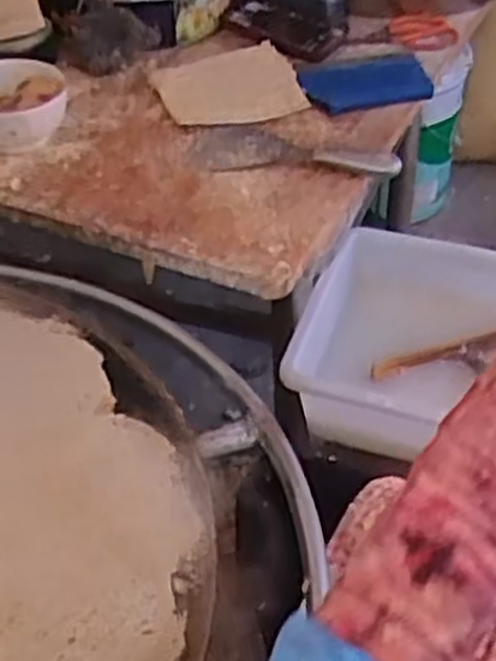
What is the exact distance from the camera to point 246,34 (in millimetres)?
1078

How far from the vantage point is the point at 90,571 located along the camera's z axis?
524 millimetres

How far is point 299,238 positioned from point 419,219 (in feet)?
3.289

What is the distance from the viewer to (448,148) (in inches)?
63.10

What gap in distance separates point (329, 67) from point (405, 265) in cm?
27.0

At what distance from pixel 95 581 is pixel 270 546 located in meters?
0.112

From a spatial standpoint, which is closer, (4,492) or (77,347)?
(4,492)

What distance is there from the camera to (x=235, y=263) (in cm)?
77.2

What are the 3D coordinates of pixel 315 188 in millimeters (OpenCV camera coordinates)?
(69, -142, 837)

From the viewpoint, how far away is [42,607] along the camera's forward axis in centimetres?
50.9

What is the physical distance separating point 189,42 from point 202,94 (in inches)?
5.65

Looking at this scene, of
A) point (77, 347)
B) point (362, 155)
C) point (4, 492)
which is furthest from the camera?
point (362, 155)

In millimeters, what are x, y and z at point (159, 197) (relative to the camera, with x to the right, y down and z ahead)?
(-85, -132, 852)

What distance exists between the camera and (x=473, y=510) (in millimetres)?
365

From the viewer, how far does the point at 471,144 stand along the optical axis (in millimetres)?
1721

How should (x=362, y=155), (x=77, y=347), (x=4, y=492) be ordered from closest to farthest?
1. (x=4, y=492)
2. (x=77, y=347)
3. (x=362, y=155)

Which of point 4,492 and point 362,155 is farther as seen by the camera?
point 362,155

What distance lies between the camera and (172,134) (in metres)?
0.931

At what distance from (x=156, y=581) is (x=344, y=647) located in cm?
19.8

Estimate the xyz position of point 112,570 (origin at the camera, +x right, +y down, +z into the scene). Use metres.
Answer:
(-0.080, 0.144, 0.523)

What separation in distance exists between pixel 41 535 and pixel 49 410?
0.114 meters

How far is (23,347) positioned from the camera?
0.683m
